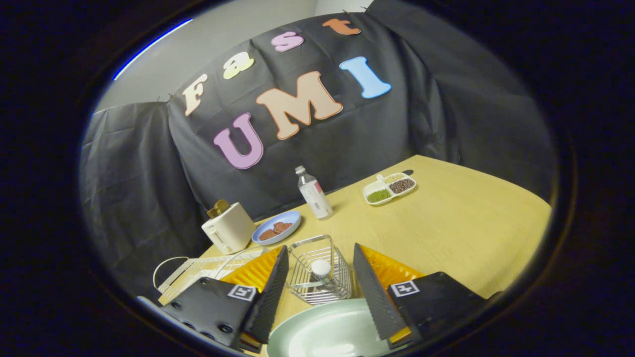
The depth of point <285, 165> is 33.6 in.
Taking depth into account, point <439, 179> and point <327, 208> are 14.2 in apart.
The scene depth at point <443, 190> is 13.2 in.
From the look of it, point <327, 208> is 19.1 in from the camera.
Measured point to point, point <432, 159> and point <192, 208> are 53.3 in apart.
The distance between the lens and point <223, 132> is 31.7 in.
